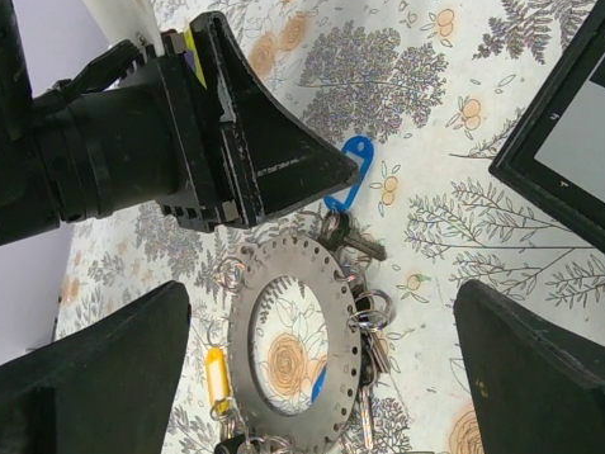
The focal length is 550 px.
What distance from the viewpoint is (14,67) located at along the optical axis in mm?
193

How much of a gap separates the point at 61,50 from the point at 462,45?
0.685m

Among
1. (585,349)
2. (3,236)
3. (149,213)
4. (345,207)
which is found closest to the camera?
(585,349)

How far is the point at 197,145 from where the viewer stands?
0.250 m

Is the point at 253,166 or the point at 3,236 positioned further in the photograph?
the point at 253,166

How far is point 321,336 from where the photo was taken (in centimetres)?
33.3

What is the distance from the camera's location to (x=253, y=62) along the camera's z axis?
0.445m

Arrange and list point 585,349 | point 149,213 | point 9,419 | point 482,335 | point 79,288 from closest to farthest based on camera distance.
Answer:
point 9,419 → point 585,349 → point 482,335 → point 149,213 → point 79,288

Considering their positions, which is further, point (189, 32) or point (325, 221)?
point (325, 221)

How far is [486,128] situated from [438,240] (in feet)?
0.198

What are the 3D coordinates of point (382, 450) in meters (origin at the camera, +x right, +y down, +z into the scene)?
(0.042, 0.117, 0.284)

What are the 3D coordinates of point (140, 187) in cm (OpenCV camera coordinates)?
(-7.5, -1.9, 25.7)

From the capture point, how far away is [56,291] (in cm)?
80.7

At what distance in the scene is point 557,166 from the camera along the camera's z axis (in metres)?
0.214

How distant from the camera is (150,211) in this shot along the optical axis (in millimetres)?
550

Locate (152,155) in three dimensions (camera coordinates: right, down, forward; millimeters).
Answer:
(-68, -33, 253)

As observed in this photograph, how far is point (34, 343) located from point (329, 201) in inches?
24.83

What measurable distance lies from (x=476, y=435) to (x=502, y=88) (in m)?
0.164

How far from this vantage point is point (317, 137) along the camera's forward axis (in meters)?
0.298

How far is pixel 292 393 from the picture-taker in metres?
0.344

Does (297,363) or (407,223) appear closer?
(407,223)

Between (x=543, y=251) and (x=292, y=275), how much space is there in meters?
0.166

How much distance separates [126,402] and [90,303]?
1.874ft
